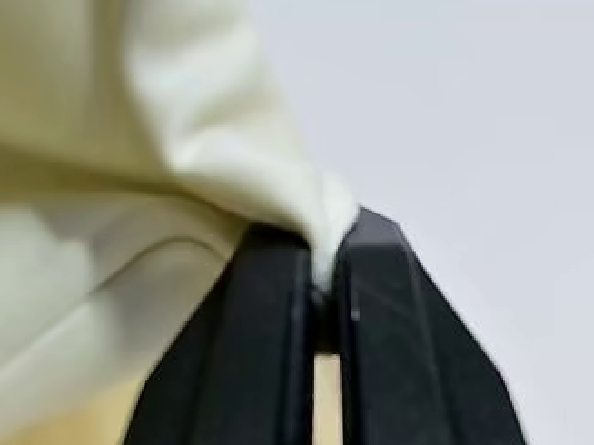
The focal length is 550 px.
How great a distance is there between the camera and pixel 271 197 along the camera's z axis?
82 millimetres

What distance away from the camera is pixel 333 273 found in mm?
77

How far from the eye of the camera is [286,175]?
0.283 ft

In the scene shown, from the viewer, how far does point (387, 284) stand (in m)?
0.07

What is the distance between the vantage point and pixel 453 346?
0.216ft

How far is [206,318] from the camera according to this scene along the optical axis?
66 mm

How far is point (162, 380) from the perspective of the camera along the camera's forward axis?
6.2cm

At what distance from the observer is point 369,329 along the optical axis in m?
0.07

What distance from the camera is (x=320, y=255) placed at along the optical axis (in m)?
0.08
